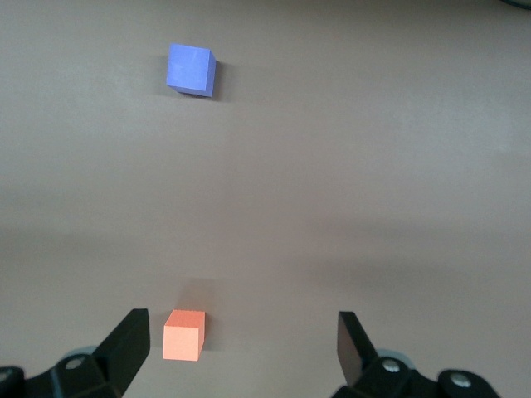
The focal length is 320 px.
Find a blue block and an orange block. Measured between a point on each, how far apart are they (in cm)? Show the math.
Blue block: at (191, 64), depth ≈ 47.1 cm
Orange block: at (185, 325), depth ≈ 55.3 cm
Gap in the image plane ≈ 41.9 cm
Depth gap = 55.3 - 47.1 = 8.2 cm
Distance = sqrt(gap in the image plane^2 + depth gap^2) = sqrt(41.9^2 + 8.2^2) = 42.7 cm
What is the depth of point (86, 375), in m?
0.101
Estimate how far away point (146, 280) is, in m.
0.589
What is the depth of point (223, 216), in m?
0.571
